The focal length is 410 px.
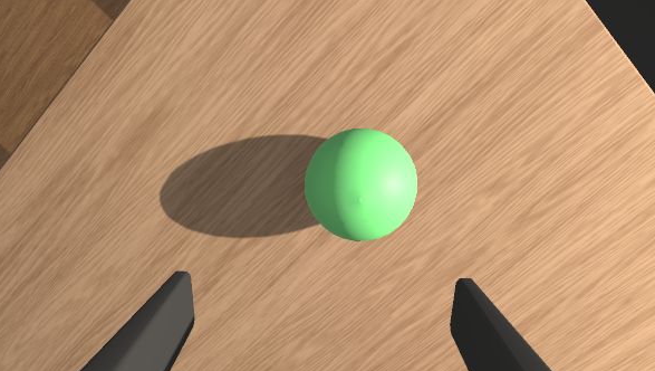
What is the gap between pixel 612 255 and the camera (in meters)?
0.29

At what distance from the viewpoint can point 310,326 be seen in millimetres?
308

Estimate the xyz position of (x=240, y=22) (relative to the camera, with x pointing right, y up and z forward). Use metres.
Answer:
(-0.054, 0.099, 0.261)

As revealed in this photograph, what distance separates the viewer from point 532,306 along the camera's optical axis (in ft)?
0.97

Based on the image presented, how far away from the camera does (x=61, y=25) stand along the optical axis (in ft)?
3.60

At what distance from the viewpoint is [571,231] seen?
28.3 cm

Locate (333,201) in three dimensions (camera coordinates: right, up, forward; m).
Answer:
(0.003, -0.009, 0.219)

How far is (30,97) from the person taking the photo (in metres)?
1.14

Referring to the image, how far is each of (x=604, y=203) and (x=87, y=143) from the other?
1.155 feet

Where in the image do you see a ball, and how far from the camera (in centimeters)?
(360,184), 21.3 centimeters

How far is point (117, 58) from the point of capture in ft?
0.88

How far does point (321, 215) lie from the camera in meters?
0.23

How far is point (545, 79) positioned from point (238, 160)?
20.2 centimetres

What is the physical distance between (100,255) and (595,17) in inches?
14.30
